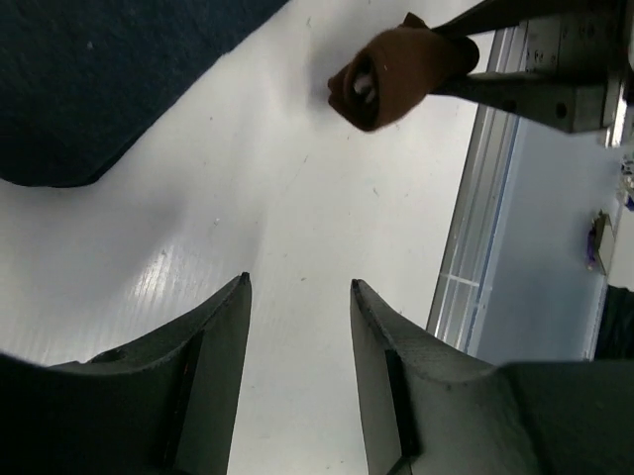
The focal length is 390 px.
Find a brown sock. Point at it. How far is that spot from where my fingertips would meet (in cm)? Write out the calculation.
Where the fingertips would meet: pixel (300, 286), depth ~ 14.9 cm
Brown sock: pixel (408, 59), depth ~ 19.4 cm
Forward = object depth - fingertip depth = 19.4 - 14.9 = 4.5 cm
Right of the fingertips ~ 5.3 cm
Down from the fingertips ~ -10.9 cm
Distance = sqrt(forward**2 + right**2 + down**2) = sqrt(4.5**2 + 5.3**2 + (-10.9)**2) = 12.9 cm
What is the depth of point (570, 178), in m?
0.566
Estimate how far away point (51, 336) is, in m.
0.179
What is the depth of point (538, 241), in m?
0.519
